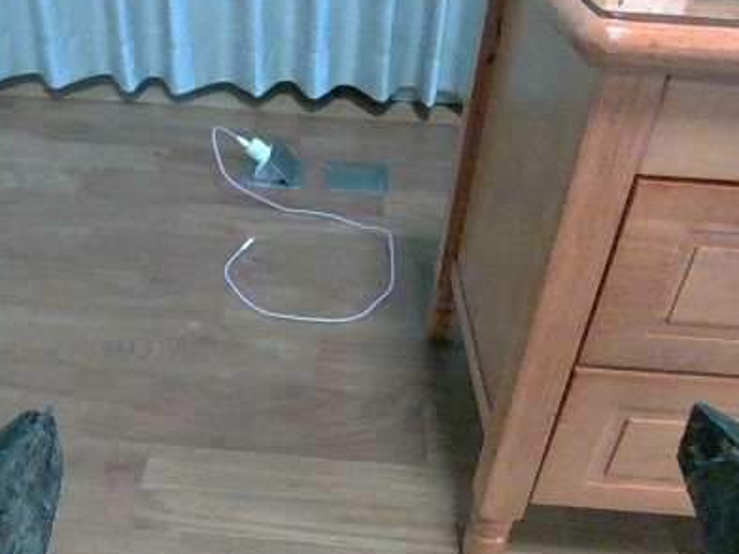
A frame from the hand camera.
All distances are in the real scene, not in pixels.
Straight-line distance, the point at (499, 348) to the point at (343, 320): 40.9 centimeters.
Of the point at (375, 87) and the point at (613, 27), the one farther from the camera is the point at (375, 87).
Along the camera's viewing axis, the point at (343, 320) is 104.3 centimeters out.
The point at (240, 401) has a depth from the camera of 89.0 centimeters.
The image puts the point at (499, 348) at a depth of 66.2 centimeters.
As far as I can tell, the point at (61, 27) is 157.1 centimeters from the camera.
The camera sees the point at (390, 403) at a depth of 91.4 centimeters.
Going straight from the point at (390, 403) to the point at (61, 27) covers 117.7 centimeters.
